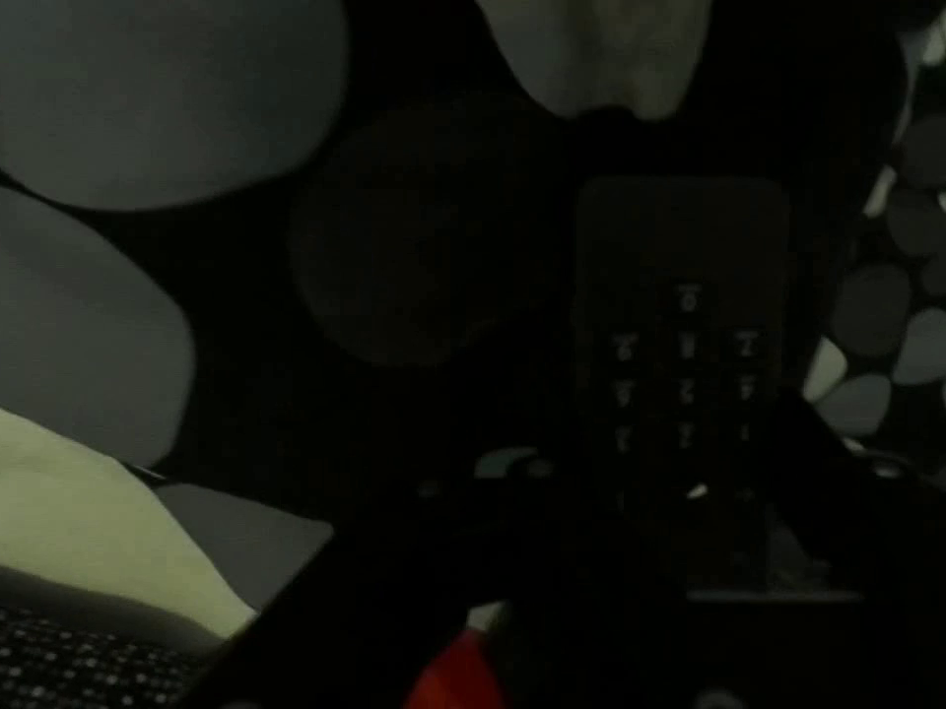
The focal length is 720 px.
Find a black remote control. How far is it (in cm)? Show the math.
Pixel: (680, 296)
Edge pixels: (576, 379), (776, 385)
Size in the image = sqrt((776 - 576)**2 + (385 - 379)**2) = 200 px
Real size ~ 4.1 cm
Depth = focal length * real size / size in the image = 720 * 4.1 / 200 = 14.8 cm
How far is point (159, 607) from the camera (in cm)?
42.2
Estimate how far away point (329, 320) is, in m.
0.266
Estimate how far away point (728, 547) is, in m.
0.150
